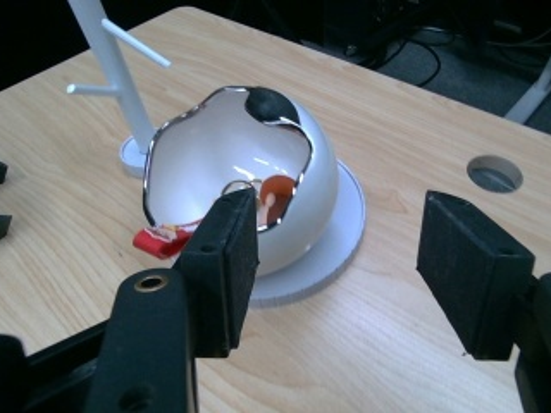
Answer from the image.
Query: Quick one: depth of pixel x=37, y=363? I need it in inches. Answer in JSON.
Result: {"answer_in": 2.5}
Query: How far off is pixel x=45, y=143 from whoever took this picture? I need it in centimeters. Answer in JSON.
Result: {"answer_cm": 42.6}
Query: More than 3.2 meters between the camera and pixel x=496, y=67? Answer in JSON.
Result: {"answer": false}
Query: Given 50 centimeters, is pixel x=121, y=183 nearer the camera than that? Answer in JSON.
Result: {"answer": true}
